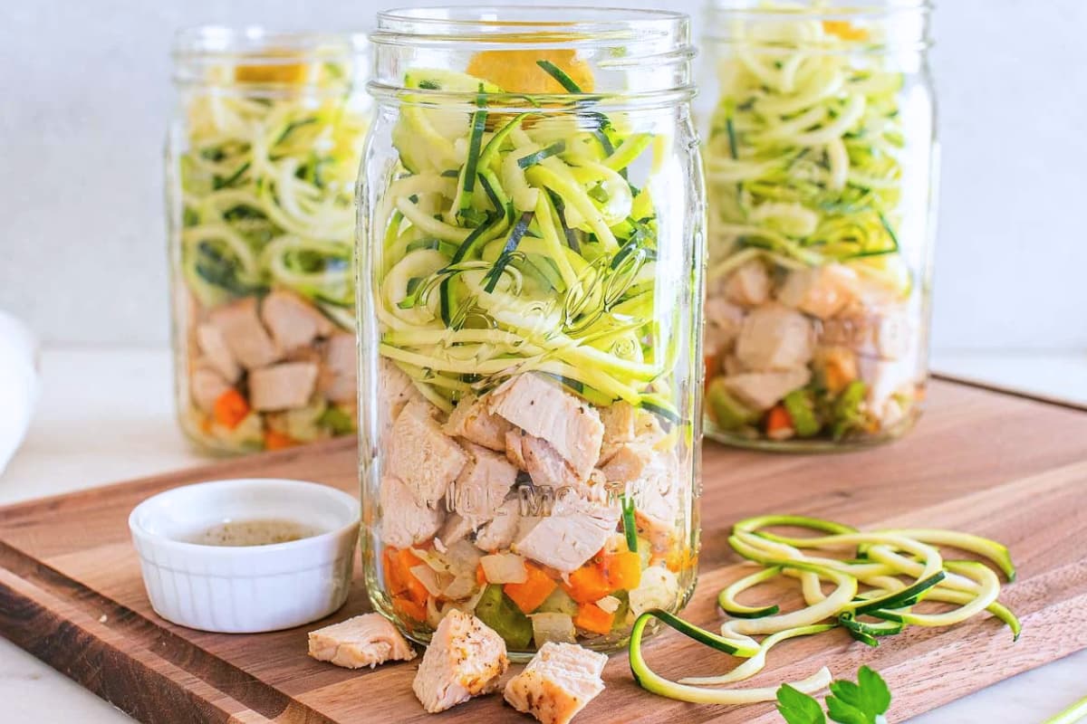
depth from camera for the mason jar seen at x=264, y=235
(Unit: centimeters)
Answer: 87.1
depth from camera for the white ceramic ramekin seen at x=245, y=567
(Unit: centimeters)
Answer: 67.9
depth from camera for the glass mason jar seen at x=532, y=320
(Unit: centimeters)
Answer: 64.0
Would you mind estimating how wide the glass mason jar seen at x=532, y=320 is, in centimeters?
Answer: 9.3
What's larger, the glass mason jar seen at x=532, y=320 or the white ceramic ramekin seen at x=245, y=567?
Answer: glass mason jar
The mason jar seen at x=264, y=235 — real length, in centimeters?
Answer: 15.8
